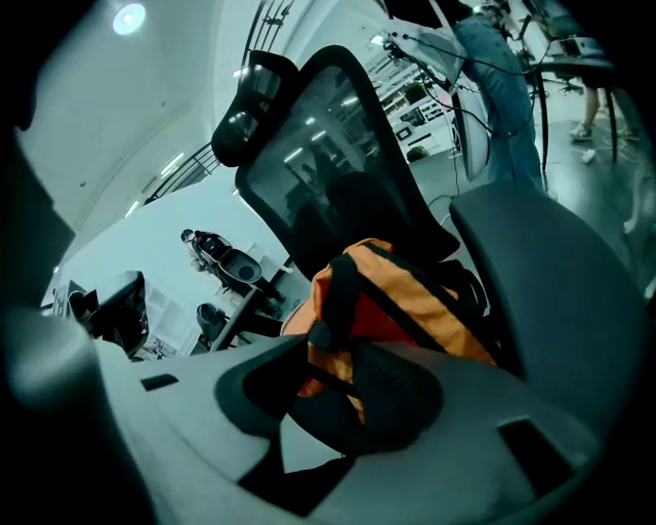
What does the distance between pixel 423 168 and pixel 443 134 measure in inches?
38.24

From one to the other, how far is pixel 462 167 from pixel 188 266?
138.54 inches

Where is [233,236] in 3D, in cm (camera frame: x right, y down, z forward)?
(-150.2, -37.4, 217.1)

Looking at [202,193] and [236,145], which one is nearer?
[236,145]

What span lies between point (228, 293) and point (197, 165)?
12.243 ft

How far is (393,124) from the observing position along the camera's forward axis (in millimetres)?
1787

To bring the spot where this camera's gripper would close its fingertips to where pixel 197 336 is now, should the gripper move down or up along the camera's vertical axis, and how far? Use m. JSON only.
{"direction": "down", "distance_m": 0.989}

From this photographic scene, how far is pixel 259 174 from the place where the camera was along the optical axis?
0.416m

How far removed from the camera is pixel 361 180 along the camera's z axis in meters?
0.301

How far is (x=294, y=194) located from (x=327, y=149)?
15.0cm

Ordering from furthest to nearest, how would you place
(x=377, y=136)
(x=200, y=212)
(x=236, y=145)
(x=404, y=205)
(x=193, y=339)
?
1. (x=200, y=212)
2. (x=193, y=339)
3. (x=236, y=145)
4. (x=404, y=205)
5. (x=377, y=136)

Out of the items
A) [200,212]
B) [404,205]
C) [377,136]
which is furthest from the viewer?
[200,212]

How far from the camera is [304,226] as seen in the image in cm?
43.6

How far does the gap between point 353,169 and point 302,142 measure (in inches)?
5.62

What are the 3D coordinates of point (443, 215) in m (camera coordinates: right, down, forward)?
(0.845, -0.333, 0.989)

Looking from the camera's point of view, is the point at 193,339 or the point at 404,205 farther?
the point at 193,339

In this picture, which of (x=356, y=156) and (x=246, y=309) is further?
(x=246, y=309)

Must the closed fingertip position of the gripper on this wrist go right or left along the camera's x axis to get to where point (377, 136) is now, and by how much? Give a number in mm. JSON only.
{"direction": "right", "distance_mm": 94}

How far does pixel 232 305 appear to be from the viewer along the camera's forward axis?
1.960 m

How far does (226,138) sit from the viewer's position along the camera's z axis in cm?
33.3

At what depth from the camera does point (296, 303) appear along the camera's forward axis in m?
1.687

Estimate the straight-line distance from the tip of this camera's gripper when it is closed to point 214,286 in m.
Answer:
2.431

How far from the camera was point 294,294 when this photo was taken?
1.854 m

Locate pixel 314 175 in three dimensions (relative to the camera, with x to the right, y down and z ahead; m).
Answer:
(-0.038, -0.203, 0.346)

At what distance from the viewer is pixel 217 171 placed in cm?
309.3

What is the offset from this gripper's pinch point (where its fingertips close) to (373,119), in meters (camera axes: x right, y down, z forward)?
(0.085, -0.308, 0.112)

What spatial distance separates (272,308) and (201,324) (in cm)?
90.0
